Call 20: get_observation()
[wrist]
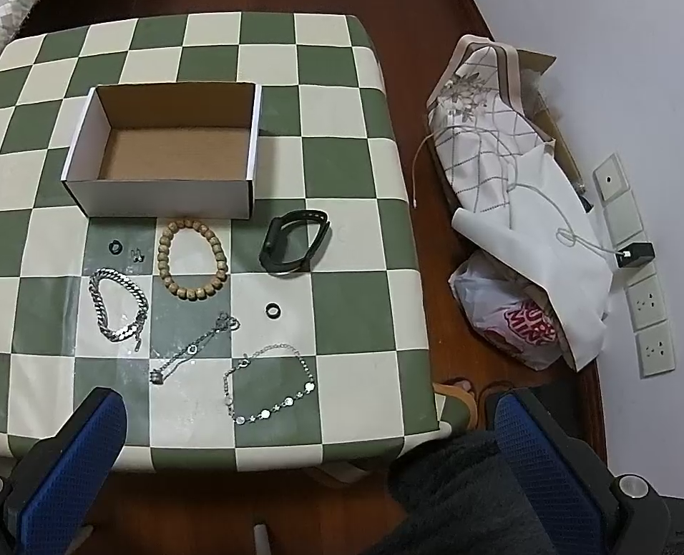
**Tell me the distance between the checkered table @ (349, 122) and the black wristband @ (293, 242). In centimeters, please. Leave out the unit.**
17.0

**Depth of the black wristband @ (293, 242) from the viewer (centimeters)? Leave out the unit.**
43.5

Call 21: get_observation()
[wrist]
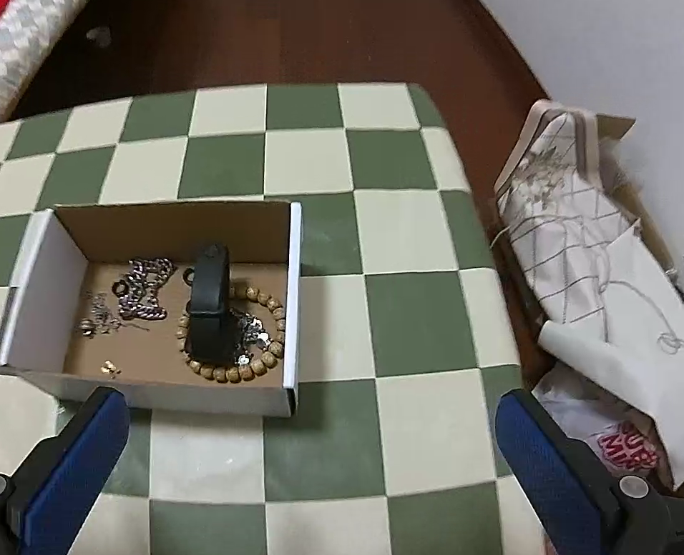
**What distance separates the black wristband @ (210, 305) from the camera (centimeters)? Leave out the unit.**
25.9

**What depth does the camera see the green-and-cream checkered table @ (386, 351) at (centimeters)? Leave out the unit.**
30.7

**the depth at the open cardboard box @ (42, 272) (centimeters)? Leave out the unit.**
25.2

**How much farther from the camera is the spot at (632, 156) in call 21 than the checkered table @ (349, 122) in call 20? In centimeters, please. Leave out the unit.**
28.4

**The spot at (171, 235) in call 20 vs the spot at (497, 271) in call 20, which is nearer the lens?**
spot at (171, 235) in call 20

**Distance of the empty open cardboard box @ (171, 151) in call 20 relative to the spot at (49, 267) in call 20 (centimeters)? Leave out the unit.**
18.3

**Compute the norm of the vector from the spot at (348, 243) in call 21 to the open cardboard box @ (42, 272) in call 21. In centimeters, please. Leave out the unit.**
23.1

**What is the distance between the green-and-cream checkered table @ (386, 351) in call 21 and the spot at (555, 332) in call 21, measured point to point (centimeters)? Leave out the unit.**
41.6

